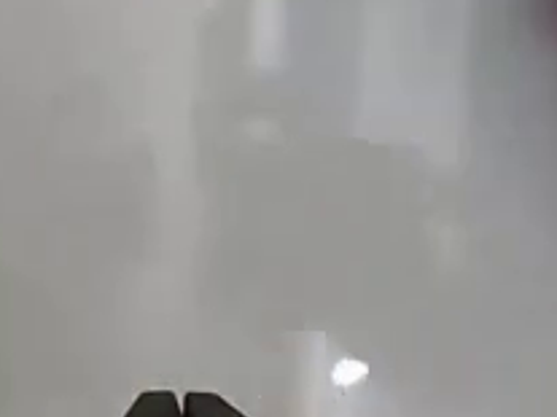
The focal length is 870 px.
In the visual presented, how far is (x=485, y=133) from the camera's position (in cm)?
26.2

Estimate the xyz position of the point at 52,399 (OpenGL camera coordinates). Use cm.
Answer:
(-7.4, -6.2, -27.5)

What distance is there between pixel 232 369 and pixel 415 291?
5.9 centimetres

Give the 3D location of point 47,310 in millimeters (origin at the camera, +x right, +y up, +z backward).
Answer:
(-75, -33, -274)

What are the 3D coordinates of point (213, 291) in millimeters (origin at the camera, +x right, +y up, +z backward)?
(-21, -26, -270)

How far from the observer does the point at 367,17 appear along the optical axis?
264 millimetres

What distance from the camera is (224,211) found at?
0.882 ft

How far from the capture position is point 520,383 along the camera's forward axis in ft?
0.865

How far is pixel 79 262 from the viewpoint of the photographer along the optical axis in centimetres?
27.3

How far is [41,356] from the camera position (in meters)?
0.275

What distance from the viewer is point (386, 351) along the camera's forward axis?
266 mm

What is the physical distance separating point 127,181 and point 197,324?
0.049 metres

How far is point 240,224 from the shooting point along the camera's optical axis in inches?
10.58

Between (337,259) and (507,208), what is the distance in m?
0.048

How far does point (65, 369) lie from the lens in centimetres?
27.4
